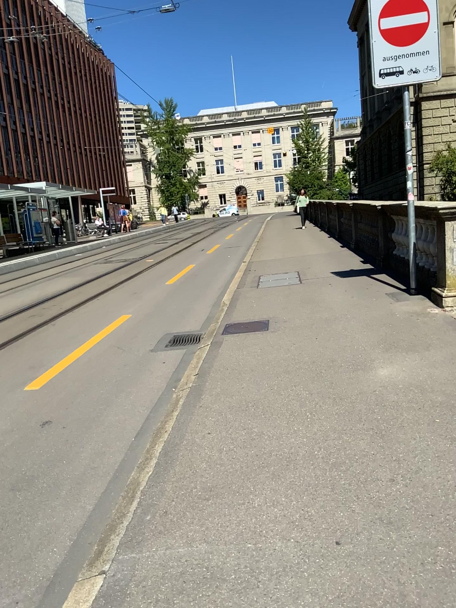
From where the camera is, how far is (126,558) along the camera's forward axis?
6.90 feet

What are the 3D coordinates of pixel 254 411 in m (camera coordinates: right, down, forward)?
(0.17, 0.72, 3.37)

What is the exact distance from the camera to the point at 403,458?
8.39ft

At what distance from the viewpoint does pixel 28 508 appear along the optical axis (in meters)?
2.70

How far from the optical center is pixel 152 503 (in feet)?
8.16

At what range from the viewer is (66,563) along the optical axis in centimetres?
219

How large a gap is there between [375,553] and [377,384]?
1706mm

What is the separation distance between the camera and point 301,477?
2.50 m

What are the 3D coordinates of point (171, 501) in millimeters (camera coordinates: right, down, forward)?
(-283, 971, 2471)

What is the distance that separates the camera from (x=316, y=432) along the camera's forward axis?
116 inches

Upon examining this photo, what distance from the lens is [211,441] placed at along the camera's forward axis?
303 centimetres

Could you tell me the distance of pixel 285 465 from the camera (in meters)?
2.63

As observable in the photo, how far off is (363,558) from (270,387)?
189 centimetres

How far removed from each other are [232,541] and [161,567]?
1.00 feet

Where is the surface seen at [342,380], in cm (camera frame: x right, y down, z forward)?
(82, 57, 369)
